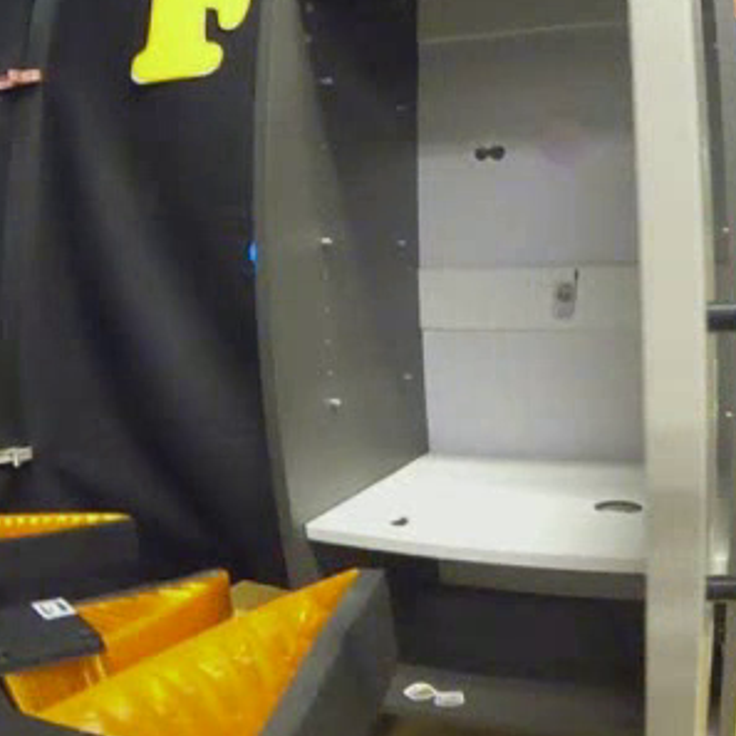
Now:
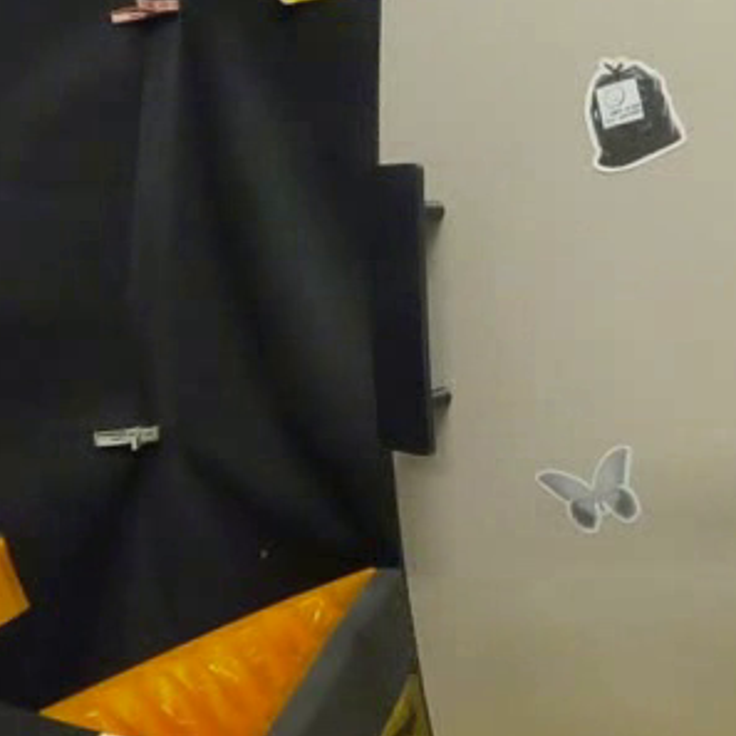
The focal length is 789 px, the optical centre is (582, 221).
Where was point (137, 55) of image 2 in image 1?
[6, 120]
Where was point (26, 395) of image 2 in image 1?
out of view
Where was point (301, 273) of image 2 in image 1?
[150, 314]
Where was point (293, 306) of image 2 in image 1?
[144, 340]
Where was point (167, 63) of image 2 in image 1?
[31, 128]
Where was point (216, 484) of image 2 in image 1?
[82, 493]
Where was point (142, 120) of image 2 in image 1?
[10, 178]
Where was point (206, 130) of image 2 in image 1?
[66, 190]
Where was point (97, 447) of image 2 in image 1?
out of view
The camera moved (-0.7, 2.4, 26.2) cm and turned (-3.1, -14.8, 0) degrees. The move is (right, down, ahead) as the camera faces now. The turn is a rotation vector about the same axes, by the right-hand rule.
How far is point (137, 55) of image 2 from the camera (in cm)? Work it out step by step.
Match in image 1: (6, 120)
Lens distortion: too large to triangulate
Estimated depth ≈ 106.5 cm
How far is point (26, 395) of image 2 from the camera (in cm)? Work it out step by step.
Match in image 1: out of view, so can't triangulate
Estimated depth ≈ 79.6 cm
